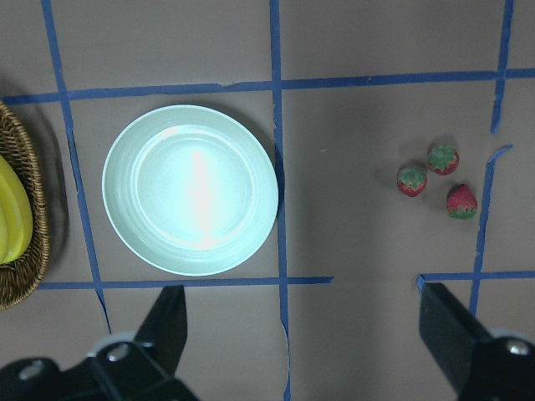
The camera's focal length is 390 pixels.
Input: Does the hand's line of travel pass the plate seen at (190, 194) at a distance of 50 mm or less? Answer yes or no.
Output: no
